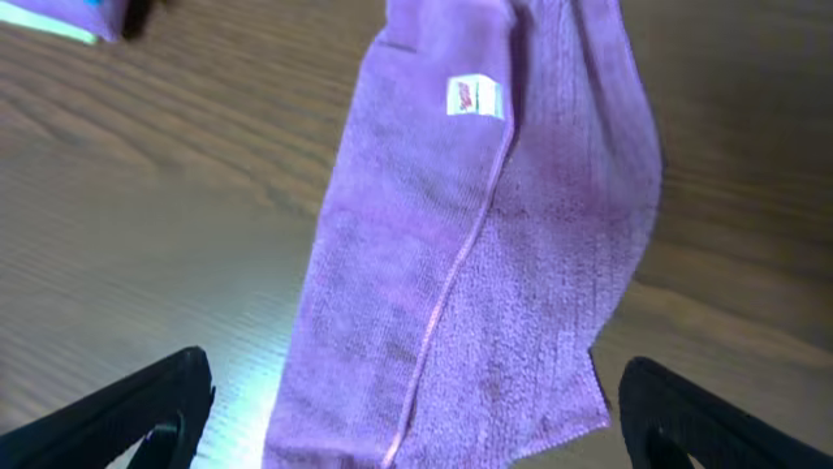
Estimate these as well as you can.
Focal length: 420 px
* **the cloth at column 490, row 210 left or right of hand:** right
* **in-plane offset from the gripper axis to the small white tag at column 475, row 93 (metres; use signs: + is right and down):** 0.036, -0.042
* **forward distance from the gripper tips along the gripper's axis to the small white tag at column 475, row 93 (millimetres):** 191
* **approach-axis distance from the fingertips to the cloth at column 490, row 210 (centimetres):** 15.6
